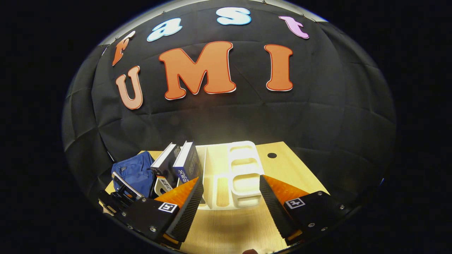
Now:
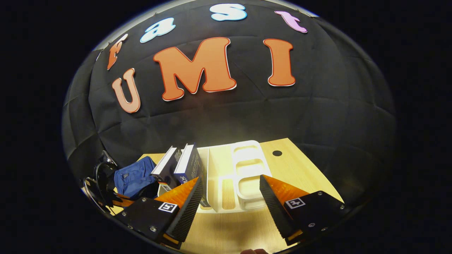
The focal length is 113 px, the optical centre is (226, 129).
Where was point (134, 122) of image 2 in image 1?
[134, 119]
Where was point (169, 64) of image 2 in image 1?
[174, 64]
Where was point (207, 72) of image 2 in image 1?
[209, 74]
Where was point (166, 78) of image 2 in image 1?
[170, 78]
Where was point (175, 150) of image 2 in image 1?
[174, 146]
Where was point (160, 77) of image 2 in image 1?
[164, 76]
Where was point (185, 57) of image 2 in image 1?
[189, 59]
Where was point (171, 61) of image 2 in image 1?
[175, 61]
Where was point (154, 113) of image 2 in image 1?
[156, 110]
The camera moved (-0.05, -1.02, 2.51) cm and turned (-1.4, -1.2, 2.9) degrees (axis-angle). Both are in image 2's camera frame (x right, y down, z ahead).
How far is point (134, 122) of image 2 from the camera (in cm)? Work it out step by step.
In image 1: (134, 119)
Lens distortion: too large to triangulate
Depth ≈ 55.8 cm
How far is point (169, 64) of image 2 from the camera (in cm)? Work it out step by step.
In image 1: (174, 64)
Lens distortion: too large to triangulate
Depth ≈ 38.2 cm
